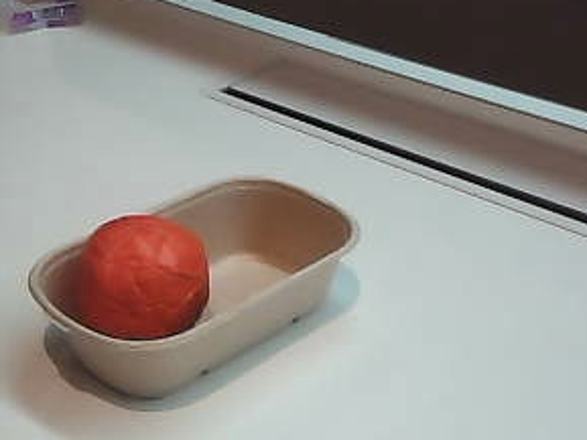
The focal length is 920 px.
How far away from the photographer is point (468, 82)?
861 millimetres

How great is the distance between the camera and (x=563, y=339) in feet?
1.765

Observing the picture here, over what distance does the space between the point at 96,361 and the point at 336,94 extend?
17.53 inches

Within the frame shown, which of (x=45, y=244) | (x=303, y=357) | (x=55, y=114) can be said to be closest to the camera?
(x=303, y=357)

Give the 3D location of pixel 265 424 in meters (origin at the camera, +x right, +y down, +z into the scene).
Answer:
(-0.015, 0.105, 0.465)

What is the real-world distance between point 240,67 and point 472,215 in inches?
12.83

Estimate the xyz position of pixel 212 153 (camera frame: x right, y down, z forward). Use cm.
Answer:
(-6.4, -5.3, 73.8)

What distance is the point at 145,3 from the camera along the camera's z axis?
1.059 m

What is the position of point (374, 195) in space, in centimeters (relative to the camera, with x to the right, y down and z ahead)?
(6.0, -1.8, 68.4)

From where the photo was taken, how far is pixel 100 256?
47.3 cm

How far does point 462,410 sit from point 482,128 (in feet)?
1.187

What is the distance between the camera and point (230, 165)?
0.721 metres

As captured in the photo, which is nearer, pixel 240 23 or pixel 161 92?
pixel 161 92

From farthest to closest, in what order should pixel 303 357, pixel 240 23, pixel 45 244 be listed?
1. pixel 240 23
2. pixel 45 244
3. pixel 303 357

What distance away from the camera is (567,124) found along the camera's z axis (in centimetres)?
80.0

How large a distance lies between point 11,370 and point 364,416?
7.66 inches

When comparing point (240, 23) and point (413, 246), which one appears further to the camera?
point (240, 23)

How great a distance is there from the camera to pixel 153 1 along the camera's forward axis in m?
1.060

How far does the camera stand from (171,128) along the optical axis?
77.4 centimetres

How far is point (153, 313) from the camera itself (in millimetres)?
472

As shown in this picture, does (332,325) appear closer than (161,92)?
Yes

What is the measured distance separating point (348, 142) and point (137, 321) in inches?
13.15

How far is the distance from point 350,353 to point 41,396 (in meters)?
0.171
